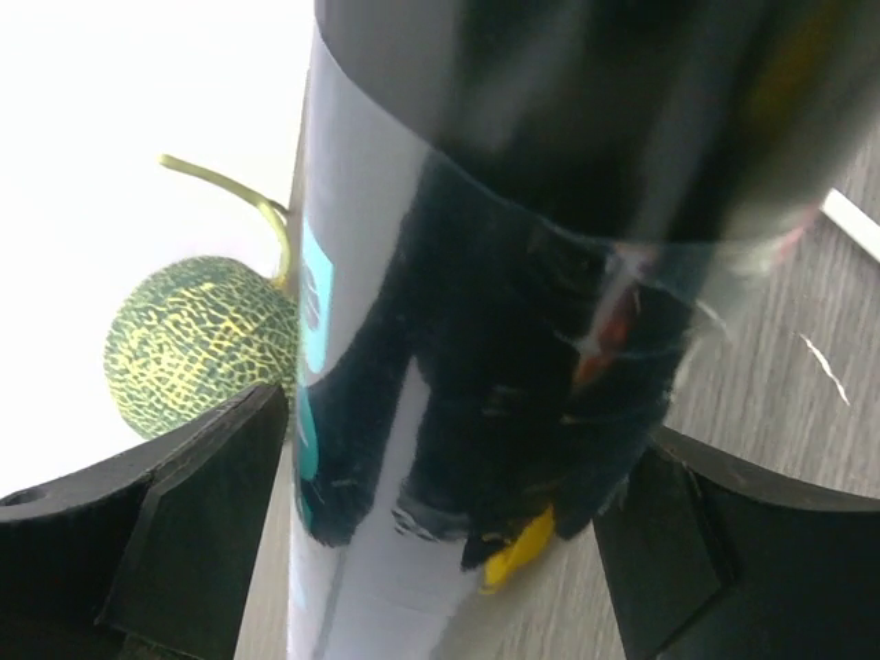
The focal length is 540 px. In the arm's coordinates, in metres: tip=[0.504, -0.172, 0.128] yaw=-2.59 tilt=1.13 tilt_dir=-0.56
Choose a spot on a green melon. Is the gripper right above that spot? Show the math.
Green melon: at (206, 329)
Spot straight below the gripper: (603, 388)
Offset right in the picture ≈ -0.155 m
Offset up in the picture ≈ 0.027 m
Picture right, in the arm's axes = (cos(yaw), sin(yaw)) = (cos(-2.59), sin(-2.59)) = (-0.852, -0.524)
Picture up, in the arm's axes = (-sin(yaw), cos(yaw)) = (0.524, -0.852)
Move = offset right × picture right + offset up × picture up = -0.155 × (-0.852, -0.524) + 0.027 × (0.524, -0.852) = (0.146, 0.058) m
New position = tip + move = (0.504, -0.172) + (0.146, 0.058) = (0.650, -0.114) m
Distance to move = √(0.146² + 0.058²) = 0.157 m
Lined up (within 0.02 m)? 0.157 ≥ 0.02, so no
